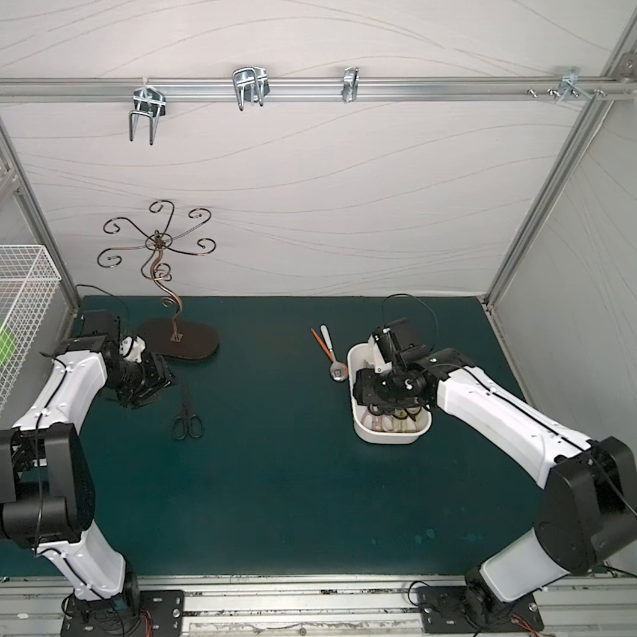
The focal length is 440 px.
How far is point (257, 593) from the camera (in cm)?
78.7
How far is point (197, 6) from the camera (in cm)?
74.4
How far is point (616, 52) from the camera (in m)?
0.796
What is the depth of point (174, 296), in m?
1.014
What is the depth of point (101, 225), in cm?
92.4
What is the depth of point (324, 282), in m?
1.233
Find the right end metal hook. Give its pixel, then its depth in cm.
(570, 78), 77.5 cm
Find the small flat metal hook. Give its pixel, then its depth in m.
(349, 89), 0.790 m
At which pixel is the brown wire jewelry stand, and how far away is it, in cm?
(190, 341), 114.4 cm
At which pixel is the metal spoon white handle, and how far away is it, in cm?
(339, 370), 108.1 cm
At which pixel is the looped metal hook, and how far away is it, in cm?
(250, 83), 77.6 cm
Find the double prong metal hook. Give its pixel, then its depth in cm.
(150, 101), 79.9 cm
